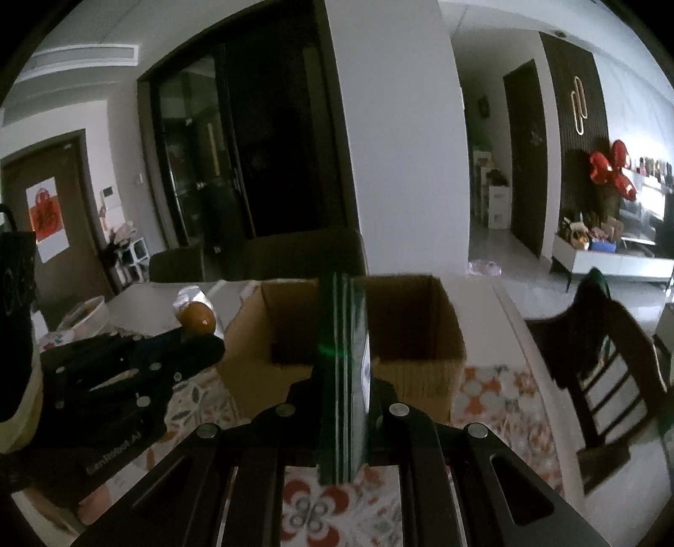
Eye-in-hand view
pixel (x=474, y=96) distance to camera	274.9 cm
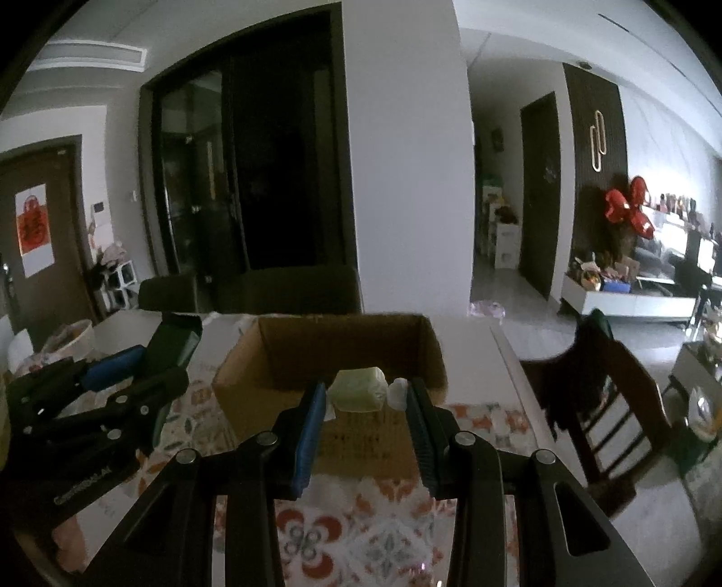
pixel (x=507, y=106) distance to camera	248.0 cm
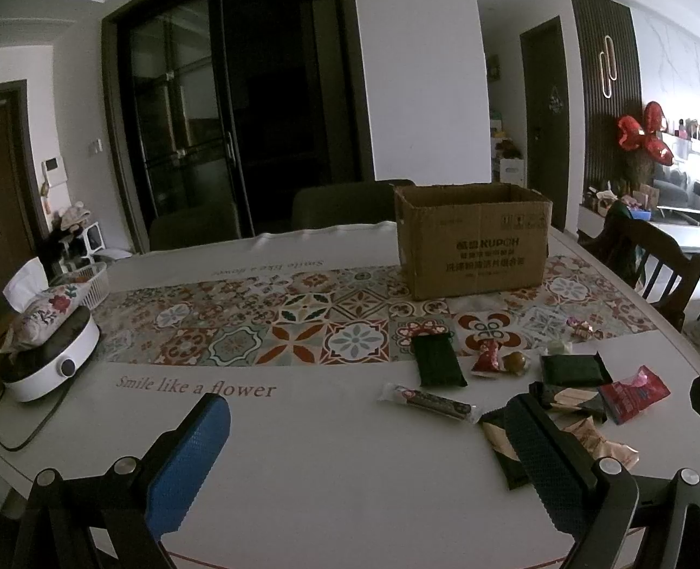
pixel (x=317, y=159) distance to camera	170.3 cm
